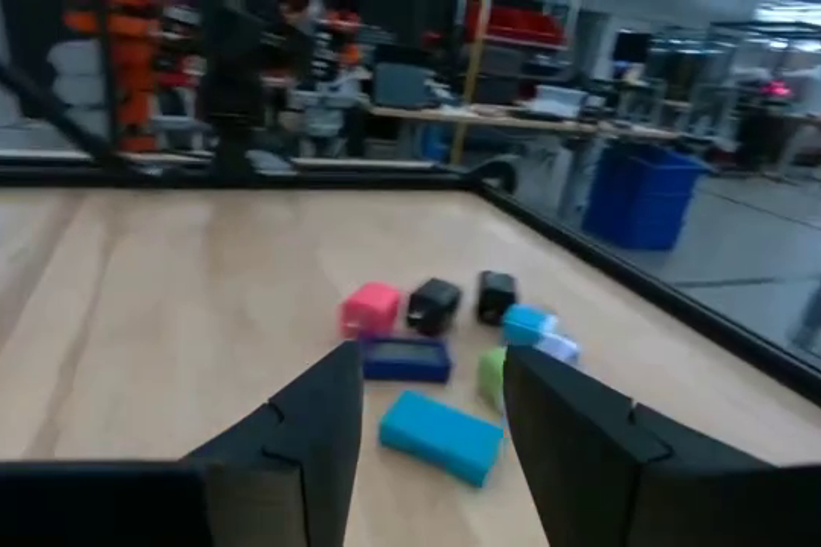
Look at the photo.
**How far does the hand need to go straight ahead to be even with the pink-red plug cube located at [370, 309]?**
Estimated 22.4 cm.

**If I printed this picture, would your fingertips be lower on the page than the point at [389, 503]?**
No.

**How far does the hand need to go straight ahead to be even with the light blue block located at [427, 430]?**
Estimated 12.5 cm.

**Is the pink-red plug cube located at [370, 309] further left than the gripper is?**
yes

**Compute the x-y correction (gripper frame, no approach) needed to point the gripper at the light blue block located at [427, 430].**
Aligning the claw with the light blue block located at [427, 430] in the end effector's frame takes 1.2 cm right and 11.5 cm down.

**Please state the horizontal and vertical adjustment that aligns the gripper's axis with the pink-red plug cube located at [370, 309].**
Move the gripper 2.1 cm left and 8.8 cm down.

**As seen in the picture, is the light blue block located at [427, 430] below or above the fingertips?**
The light blue block located at [427, 430] appears below the fingertips in the picture.

